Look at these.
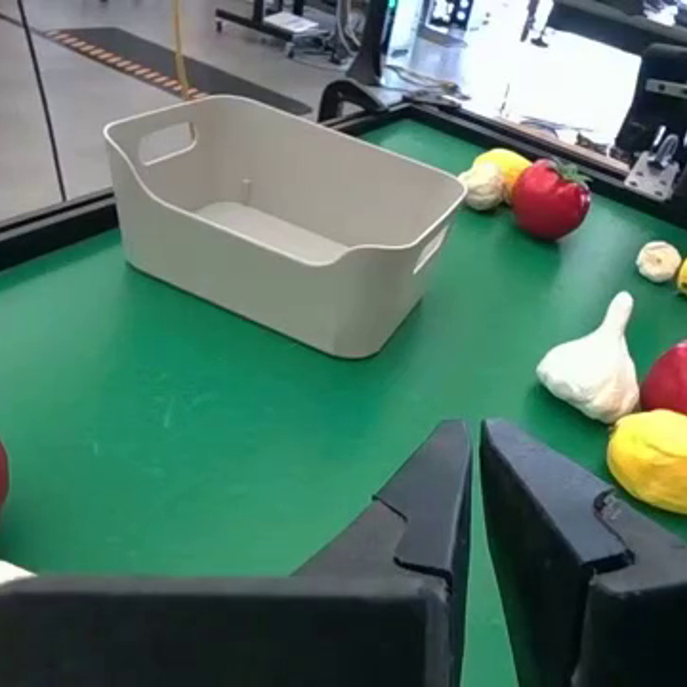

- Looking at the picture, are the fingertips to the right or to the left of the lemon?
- Left.
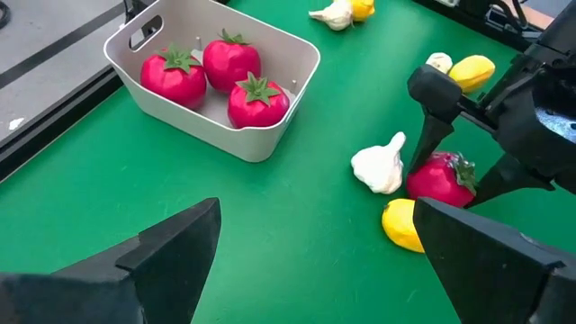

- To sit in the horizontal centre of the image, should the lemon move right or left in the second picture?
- Left.
